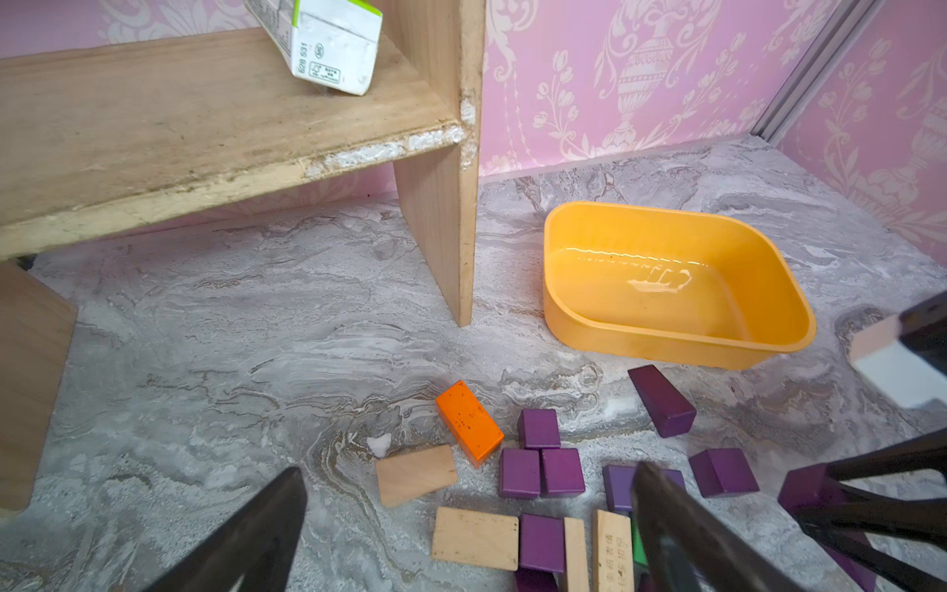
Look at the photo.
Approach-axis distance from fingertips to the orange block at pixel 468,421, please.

Approximately 5.5 in.

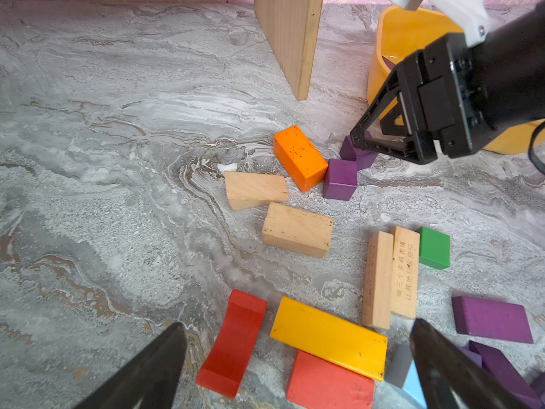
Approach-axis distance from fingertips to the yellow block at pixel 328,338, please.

Approximately 2.0 in.

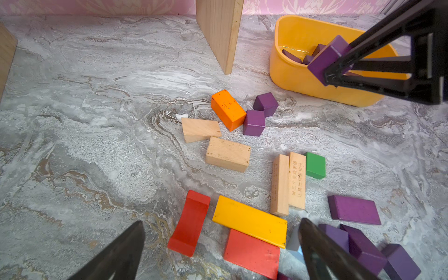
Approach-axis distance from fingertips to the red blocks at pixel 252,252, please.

Approximately 1.6 in.

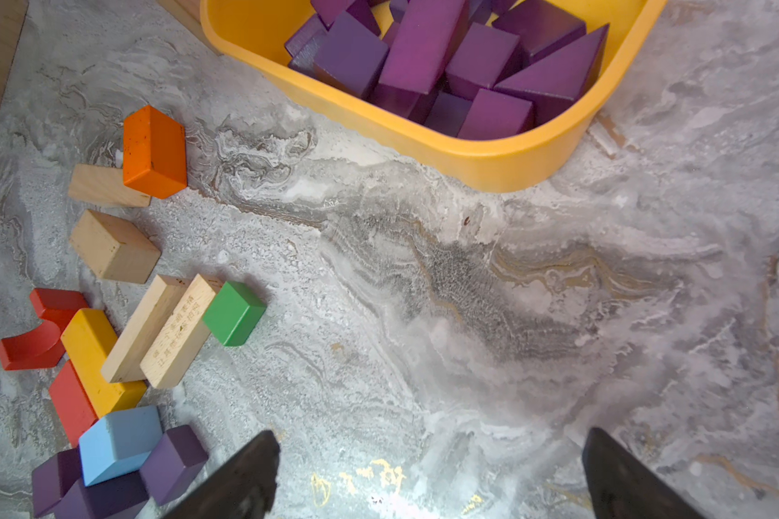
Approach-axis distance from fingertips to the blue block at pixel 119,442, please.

Approximately 2.6 in.

